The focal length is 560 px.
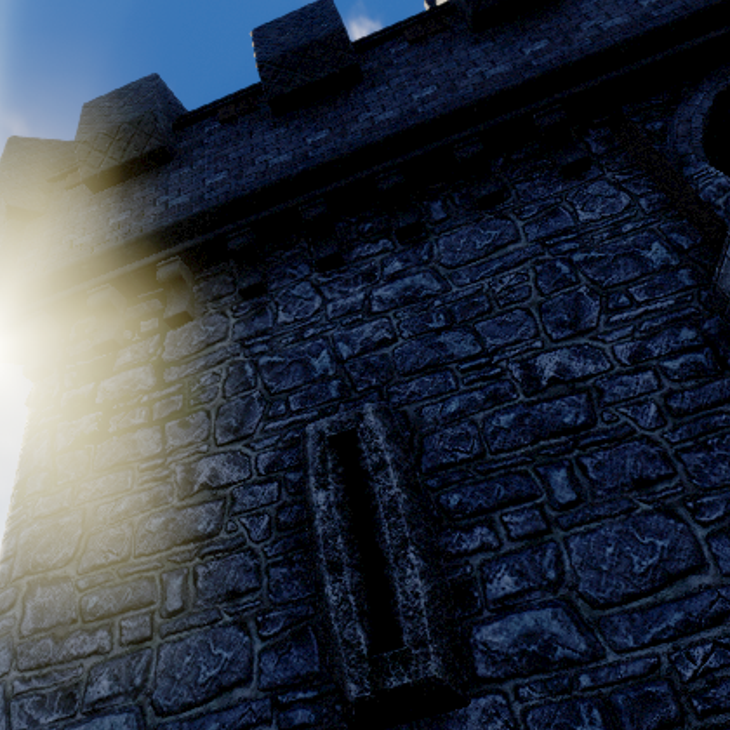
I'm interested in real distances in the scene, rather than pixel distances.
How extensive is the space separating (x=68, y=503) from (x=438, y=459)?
3.98 m

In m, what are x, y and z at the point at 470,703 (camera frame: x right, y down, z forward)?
(0.73, 2.36, 3.93)

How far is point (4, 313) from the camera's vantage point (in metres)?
7.35

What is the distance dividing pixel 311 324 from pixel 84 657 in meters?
3.81

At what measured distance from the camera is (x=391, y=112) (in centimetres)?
719

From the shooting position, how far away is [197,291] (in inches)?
282

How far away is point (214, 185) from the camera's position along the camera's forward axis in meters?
7.50

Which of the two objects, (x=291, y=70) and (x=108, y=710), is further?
(x=291, y=70)

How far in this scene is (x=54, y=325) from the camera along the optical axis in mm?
7476

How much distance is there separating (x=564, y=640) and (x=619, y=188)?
4.57 meters

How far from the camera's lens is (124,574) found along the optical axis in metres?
5.28

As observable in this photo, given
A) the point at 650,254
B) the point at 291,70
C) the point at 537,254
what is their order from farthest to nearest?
1. the point at 291,70
2. the point at 537,254
3. the point at 650,254

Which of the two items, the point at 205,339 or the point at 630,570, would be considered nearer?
the point at 630,570

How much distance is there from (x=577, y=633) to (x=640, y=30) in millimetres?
6692

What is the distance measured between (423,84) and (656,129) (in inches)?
116

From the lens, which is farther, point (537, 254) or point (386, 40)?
point (386, 40)

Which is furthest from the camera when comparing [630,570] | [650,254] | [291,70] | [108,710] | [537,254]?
[291,70]

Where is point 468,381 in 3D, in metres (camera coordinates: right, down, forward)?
(0.98, 0.15, 5.29)

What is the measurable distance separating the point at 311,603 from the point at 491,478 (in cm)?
181

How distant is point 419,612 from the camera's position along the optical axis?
162 inches

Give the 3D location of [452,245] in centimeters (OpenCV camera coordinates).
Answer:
(99, -136, 627)

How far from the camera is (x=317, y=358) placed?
19.6ft

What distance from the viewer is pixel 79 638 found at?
5073mm
